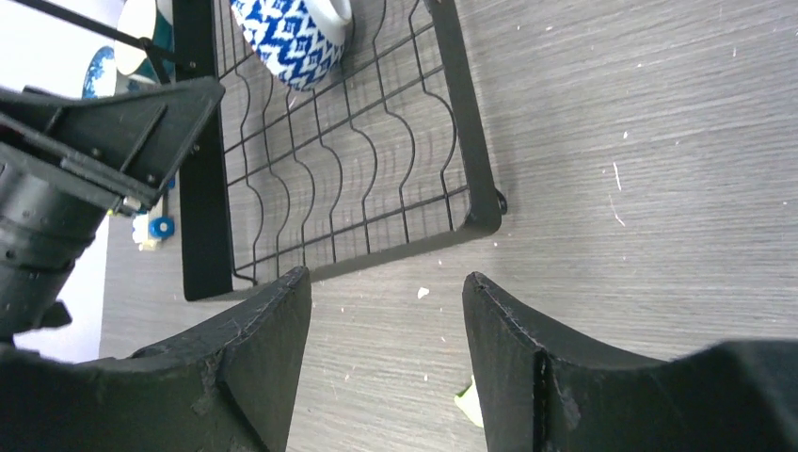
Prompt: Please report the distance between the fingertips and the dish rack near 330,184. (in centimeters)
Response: 23.7 cm.

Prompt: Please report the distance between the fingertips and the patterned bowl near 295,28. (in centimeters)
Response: 22.4 cm.

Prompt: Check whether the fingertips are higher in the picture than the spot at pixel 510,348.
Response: Yes.

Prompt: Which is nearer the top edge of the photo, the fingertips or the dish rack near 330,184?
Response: The dish rack near 330,184.

